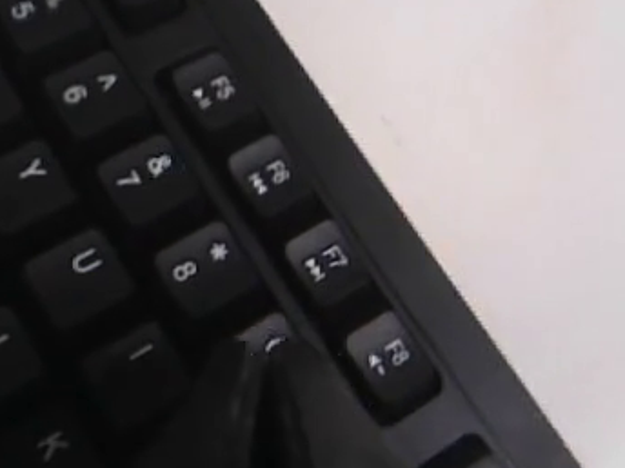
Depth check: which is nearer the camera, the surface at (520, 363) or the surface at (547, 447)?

surface at (547, 447)

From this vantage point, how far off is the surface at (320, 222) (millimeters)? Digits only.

162

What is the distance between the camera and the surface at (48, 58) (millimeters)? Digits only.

159

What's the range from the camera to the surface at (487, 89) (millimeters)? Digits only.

207

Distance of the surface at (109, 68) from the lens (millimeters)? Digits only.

160

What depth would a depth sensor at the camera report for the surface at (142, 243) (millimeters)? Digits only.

153

